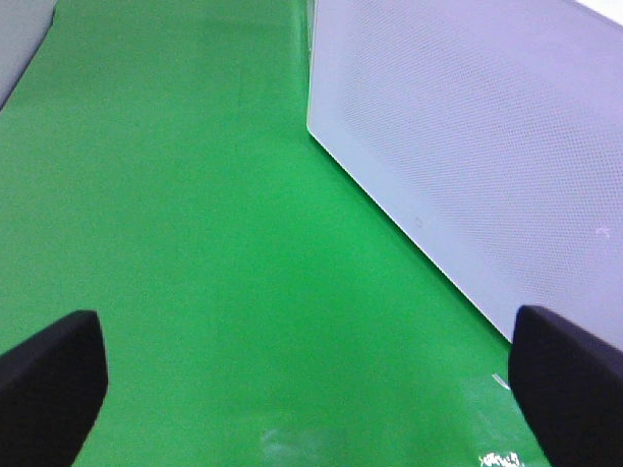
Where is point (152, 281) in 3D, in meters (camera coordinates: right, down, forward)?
(-0.132, 0.040, 0.420)

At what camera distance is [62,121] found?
0.535 metres

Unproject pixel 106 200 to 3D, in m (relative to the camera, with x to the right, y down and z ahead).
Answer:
(-0.192, -0.031, 0.471)

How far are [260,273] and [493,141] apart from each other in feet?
0.704

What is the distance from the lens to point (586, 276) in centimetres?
30.8

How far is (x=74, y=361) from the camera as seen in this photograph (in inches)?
4.18

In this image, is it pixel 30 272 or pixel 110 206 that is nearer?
pixel 30 272

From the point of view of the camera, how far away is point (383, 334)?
0.402 metres

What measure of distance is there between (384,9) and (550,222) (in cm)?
18.6

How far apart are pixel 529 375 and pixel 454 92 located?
0.257 meters

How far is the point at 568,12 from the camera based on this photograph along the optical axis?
247mm

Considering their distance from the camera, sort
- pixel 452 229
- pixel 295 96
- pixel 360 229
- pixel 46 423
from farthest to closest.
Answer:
pixel 295 96 → pixel 360 229 → pixel 452 229 → pixel 46 423

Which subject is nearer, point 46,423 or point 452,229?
point 46,423

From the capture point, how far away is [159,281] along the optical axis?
420mm

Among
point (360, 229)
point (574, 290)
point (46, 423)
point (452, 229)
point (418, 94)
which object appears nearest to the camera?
point (46, 423)

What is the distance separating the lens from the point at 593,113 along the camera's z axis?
0.258 meters

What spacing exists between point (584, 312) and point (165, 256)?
0.320m

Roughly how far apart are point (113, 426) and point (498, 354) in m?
0.286

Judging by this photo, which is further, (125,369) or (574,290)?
(125,369)

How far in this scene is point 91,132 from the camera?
526 mm

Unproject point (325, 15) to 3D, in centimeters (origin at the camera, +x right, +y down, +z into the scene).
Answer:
(1.2, -18.5, 42.1)

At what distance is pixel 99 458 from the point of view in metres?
0.338

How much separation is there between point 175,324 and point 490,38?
0.985ft
